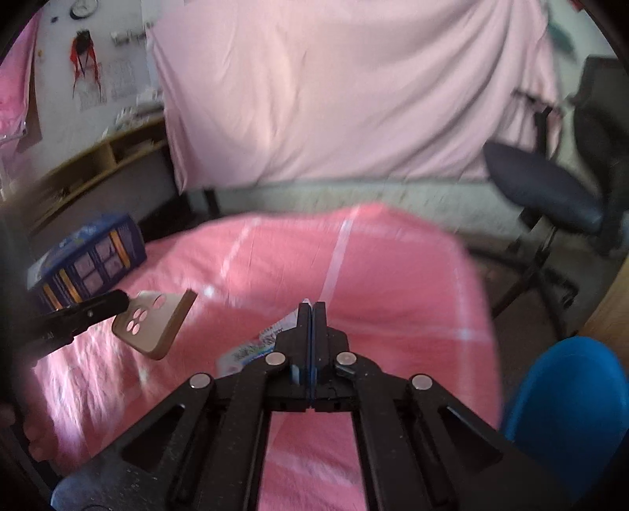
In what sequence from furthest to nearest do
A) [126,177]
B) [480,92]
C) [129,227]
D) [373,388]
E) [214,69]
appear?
[126,177] → [214,69] → [480,92] → [129,227] → [373,388]

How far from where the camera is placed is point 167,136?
98.5 centimetres

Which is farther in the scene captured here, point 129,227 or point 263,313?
point 129,227

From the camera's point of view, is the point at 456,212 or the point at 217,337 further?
the point at 456,212

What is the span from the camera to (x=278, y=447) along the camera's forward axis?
0.093 meters

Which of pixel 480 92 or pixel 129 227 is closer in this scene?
pixel 129 227

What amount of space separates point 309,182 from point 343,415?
1.152 m

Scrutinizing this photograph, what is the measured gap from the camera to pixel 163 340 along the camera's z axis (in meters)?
0.115

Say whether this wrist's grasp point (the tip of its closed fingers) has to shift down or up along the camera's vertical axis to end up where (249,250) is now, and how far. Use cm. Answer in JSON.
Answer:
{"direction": "up", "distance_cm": 3.6}

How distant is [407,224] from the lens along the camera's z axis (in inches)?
8.91

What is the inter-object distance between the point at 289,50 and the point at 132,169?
111.7 cm

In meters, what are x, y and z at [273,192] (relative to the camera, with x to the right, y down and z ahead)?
(-0.201, -0.317, 1.280)

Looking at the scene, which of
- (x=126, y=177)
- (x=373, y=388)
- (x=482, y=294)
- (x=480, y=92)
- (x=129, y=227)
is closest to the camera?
(x=373, y=388)

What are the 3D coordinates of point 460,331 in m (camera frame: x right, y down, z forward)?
(0.100, 0.054, 0.131)

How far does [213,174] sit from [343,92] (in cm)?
80.8

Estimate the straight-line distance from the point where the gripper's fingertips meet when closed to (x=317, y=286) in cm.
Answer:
5.9

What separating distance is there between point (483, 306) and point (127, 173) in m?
1.635

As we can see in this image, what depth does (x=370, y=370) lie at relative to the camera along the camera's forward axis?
2.84 inches

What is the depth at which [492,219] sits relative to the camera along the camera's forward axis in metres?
0.932

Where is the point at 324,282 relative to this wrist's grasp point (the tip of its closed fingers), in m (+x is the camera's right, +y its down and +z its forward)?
(0.010, -0.011, 0.060)

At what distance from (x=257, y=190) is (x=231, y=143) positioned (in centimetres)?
31.5

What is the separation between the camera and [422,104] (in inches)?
29.14

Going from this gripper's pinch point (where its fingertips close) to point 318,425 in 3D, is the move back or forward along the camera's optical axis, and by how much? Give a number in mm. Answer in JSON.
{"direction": "back", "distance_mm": 27}

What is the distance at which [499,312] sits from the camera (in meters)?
0.565

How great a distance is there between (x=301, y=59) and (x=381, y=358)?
108.0cm

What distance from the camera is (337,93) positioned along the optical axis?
83.4 cm

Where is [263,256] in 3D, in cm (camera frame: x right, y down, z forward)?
(-4.4, 0.6, 22.4)
